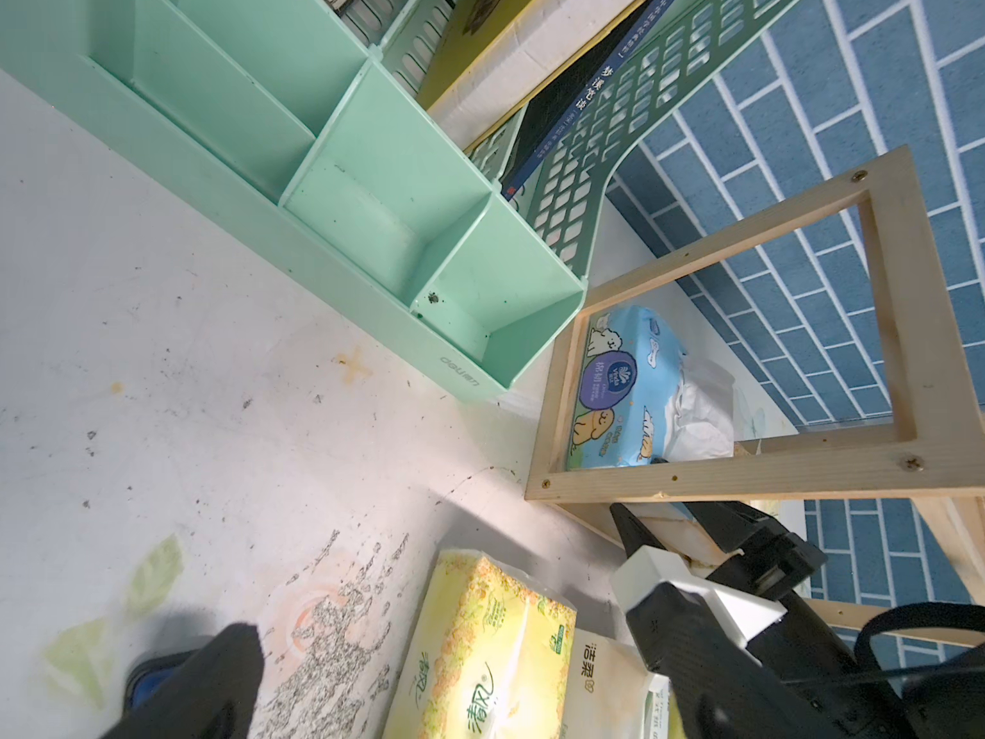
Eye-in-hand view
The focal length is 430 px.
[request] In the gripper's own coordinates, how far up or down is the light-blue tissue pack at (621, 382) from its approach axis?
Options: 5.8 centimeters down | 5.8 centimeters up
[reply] 5.8 centimeters down
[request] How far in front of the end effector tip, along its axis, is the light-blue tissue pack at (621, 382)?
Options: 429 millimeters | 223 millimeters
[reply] 223 millimeters
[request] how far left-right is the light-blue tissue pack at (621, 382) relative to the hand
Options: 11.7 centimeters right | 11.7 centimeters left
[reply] 11.7 centimeters right
